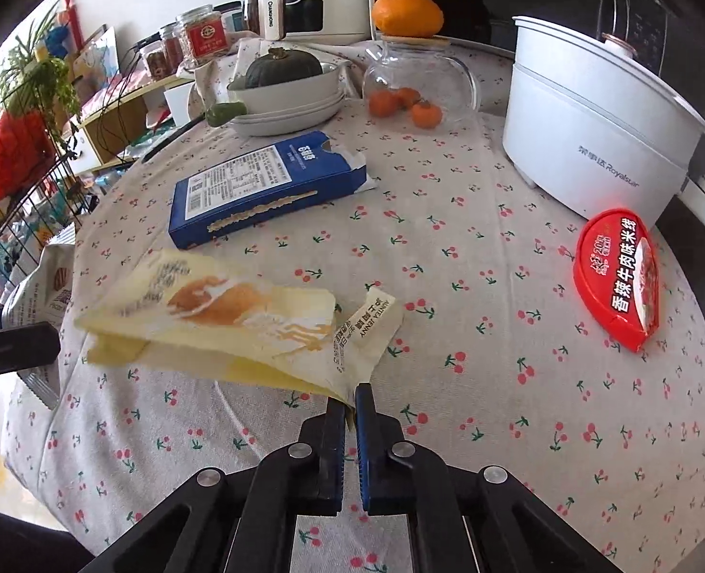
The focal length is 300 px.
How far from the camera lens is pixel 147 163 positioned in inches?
13.08

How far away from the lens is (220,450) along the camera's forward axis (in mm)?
128

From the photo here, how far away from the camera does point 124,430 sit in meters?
0.128

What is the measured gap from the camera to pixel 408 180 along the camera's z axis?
0.860 ft

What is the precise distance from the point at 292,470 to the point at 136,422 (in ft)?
0.463

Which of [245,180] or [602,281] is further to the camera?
[245,180]

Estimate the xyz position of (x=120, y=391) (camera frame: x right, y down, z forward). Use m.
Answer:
(-0.158, 0.066, 0.144)

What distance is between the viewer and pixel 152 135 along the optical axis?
606 millimetres

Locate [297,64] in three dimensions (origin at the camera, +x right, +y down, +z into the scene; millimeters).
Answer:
(-67, -279, 288)

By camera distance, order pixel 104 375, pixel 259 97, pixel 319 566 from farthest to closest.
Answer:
pixel 259 97 > pixel 104 375 > pixel 319 566

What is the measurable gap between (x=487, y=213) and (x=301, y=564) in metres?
0.279

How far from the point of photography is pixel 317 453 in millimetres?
75

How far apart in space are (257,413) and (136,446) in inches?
3.41

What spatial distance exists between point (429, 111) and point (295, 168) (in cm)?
20.5

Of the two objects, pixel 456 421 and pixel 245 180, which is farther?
pixel 245 180

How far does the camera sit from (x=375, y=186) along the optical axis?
25.3 cm

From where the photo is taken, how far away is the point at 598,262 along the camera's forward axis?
0.169 meters

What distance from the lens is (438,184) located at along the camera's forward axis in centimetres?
25.8

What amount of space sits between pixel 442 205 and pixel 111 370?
29.0 cm

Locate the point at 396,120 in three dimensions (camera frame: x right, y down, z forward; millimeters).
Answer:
(58, -224, 347)

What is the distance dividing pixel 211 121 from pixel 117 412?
31.0cm

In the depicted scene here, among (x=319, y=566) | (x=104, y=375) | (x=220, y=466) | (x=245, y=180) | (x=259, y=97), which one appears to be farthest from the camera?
(x=259, y=97)

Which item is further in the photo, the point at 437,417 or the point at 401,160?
the point at 401,160
